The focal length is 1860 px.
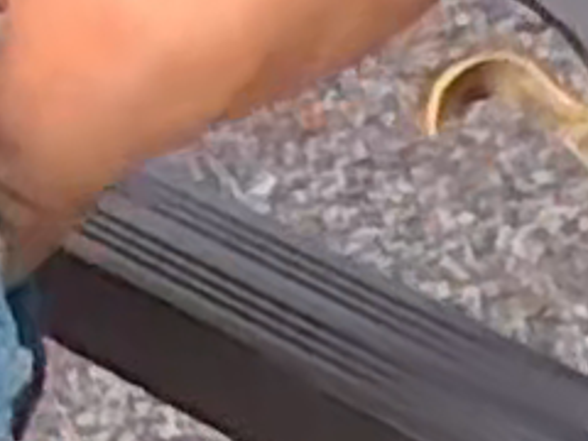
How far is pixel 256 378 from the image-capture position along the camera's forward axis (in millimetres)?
292

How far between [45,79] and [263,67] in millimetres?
25

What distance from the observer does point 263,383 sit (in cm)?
29.2

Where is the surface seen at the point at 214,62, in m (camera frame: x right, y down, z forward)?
(-0.009, -0.017, 0.206)

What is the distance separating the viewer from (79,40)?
8.13 inches

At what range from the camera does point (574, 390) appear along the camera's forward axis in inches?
11.53

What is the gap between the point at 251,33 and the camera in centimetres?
20.5

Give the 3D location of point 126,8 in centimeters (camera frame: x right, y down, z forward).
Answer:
(-1.8, -2.3, 20.4)

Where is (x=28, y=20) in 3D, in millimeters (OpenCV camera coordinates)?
(-30, -23, 210)

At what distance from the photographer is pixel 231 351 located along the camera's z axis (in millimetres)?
292

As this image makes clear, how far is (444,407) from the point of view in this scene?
29.1 centimetres

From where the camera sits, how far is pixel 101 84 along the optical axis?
0.207 metres

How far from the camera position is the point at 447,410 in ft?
0.953

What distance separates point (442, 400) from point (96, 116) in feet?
0.330
